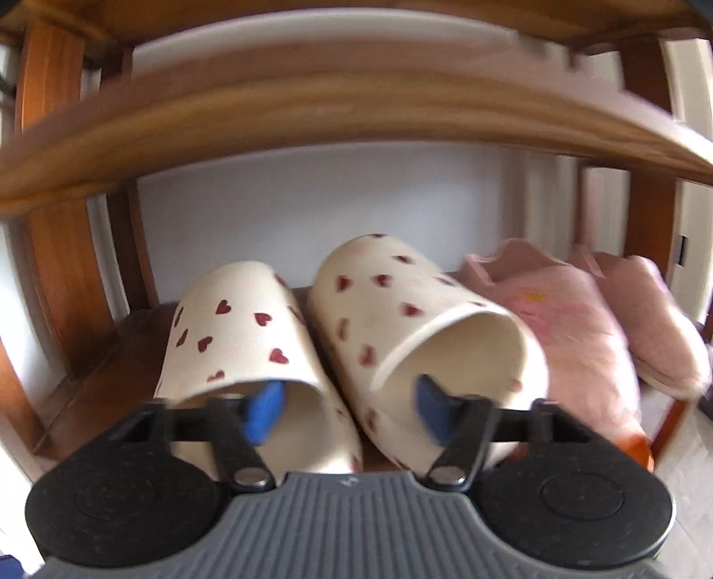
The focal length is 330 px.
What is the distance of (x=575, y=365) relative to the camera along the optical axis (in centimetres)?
17.1

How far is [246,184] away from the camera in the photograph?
0.383 metres

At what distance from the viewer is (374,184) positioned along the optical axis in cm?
41.0

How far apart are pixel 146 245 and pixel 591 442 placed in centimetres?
47.8

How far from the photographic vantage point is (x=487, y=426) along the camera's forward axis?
0.073 meters

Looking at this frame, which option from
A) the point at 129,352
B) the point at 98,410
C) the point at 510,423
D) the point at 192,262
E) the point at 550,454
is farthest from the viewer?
the point at 192,262

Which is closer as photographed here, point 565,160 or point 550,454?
point 550,454

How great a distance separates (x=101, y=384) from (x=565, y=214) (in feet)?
2.118

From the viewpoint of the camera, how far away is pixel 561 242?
0.449 metres

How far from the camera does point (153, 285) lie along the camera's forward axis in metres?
0.400

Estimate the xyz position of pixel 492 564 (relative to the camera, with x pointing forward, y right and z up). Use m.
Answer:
(0.033, 0.020, -0.038)

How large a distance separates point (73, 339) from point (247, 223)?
257 mm

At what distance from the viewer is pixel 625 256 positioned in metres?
0.316

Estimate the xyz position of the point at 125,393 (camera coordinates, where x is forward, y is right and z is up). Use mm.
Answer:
(240, -205, -83)

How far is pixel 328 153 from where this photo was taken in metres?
0.385

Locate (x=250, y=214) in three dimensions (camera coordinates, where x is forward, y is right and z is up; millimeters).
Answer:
(398, -130, 109)

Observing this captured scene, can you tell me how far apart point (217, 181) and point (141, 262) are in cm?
15.5

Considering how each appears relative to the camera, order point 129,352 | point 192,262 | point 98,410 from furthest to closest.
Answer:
point 192,262, point 129,352, point 98,410

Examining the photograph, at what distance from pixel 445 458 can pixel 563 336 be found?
0.573 feet

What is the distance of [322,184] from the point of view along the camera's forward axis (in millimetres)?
400

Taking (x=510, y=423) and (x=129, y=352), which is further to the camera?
(x=129, y=352)

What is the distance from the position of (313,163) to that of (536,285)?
0.296 metres

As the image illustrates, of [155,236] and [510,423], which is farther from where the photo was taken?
[155,236]
